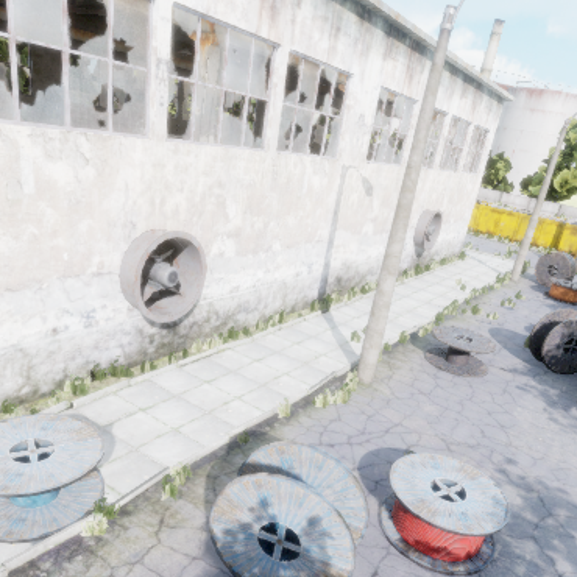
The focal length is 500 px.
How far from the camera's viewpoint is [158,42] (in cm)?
1090

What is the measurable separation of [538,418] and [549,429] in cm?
54

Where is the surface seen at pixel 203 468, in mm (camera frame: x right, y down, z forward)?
(-1602, 3438, 9177)

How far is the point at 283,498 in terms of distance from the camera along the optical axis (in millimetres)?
6137

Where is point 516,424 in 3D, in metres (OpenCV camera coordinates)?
(6.05, 3.62, 12.57)

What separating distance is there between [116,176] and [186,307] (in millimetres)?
3453

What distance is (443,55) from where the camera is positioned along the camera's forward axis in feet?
37.8

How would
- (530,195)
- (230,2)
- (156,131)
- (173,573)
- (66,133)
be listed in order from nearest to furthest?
(173,573) → (66,133) → (156,131) → (230,2) → (530,195)

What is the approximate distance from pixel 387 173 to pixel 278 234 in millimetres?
7509

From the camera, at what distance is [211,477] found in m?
8.95

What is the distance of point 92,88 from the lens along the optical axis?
44945 millimetres

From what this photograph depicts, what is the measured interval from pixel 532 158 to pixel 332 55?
71787 millimetres

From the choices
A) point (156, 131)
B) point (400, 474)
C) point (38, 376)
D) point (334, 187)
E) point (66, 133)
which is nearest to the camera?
point (400, 474)

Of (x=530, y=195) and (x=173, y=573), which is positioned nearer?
(x=173, y=573)

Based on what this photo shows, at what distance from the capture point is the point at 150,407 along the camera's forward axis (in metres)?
10.9

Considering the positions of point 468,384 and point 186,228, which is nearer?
point 186,228

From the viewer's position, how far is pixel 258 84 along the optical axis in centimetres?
3637

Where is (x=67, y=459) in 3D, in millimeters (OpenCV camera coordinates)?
(-3422, 2682, 7643)

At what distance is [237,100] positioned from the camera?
48.9 m

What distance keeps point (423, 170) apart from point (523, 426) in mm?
15110

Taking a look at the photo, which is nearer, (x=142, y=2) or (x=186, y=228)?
(x=186, y=228)

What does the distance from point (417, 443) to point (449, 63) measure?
18.7m

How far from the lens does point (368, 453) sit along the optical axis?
10407mm
